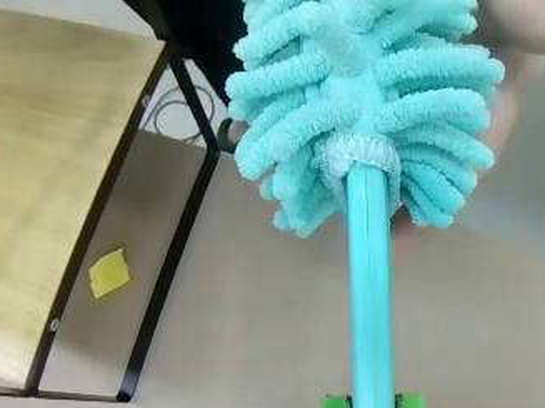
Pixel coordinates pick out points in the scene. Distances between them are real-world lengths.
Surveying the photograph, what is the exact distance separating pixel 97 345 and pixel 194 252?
106mm

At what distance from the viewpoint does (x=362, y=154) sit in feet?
0.424

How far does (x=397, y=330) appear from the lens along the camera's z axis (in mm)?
414

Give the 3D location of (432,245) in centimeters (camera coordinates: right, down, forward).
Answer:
(11.5, 2.9, 42.8)

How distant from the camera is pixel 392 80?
131 mm

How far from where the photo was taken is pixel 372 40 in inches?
5.28

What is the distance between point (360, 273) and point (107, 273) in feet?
1.239

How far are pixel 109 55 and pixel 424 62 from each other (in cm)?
24.3

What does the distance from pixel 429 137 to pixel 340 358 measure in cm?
31.1

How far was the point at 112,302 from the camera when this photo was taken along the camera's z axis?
462 millimetres

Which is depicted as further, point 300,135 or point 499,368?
point 499,368

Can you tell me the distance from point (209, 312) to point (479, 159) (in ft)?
1.095

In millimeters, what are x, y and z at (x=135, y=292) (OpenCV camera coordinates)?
(-106, 67, 460)

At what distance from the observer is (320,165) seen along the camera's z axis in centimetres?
13.8

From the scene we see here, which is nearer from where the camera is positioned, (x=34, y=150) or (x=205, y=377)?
(x=34, y=150)

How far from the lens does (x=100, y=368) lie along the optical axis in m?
0.447

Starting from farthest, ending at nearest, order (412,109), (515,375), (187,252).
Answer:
(187,252)
(515,375)
(412,109)

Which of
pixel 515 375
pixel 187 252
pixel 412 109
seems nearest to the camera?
pixel 412 109

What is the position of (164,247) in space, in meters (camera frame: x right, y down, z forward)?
(-0.084, 0.033, 0.467)

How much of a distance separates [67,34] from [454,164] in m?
0.278

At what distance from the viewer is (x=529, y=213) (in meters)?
1.218

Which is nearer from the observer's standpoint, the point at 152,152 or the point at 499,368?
the point at 499,368

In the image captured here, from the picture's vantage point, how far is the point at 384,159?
12.9 cm
